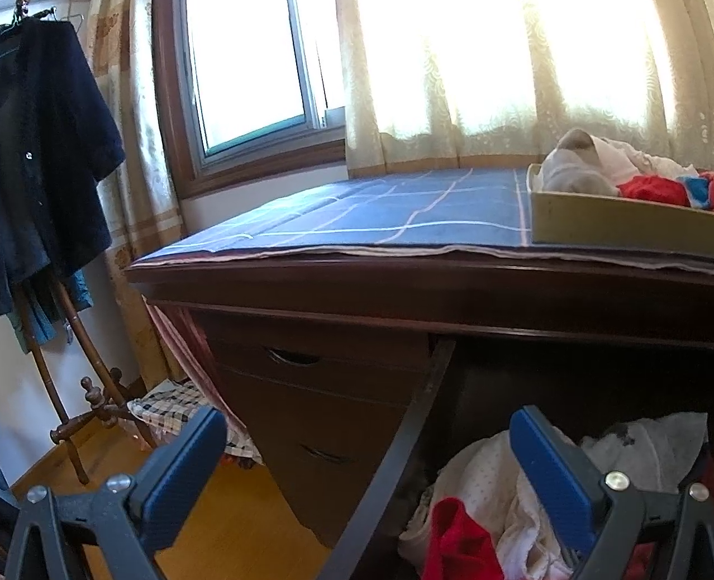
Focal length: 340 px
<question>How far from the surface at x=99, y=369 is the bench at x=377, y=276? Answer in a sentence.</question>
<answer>From the bench at x=377, y=276 to the surface at x=99, y=369 it is 111.7 centimeters.</answer>
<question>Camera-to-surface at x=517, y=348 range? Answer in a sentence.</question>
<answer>The range from the camera to the surface at x=517, y=348 is 33.5 centimeters.</answer>
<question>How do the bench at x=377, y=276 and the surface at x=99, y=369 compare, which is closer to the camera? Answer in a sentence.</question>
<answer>Measured from the camera, the closer of the bench at x=377, y=276 and the surface at x=99, y=369 is the bench at x=377, y=276.</answer>
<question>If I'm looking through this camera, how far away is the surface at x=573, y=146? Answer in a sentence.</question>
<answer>From the viewpoint of this photo, the surface at x=573, y=146 is 21.7 centimeters away.</answer>
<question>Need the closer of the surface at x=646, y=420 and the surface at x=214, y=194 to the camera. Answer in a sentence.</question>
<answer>Between the surface at x=646, y=420 and the surface at x=214, y=194, the lens is nearest to the surface at x=646, y=420.</answer>
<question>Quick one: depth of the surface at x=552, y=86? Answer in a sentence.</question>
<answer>The picture puts the surface at x=552, y=86 at a depth of 52.3 centimeters.</answer>
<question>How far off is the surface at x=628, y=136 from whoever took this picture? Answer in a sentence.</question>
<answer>From where the picture was taken, the surface at x=628, y=136 is about 48.9 centimeters away.</answer>
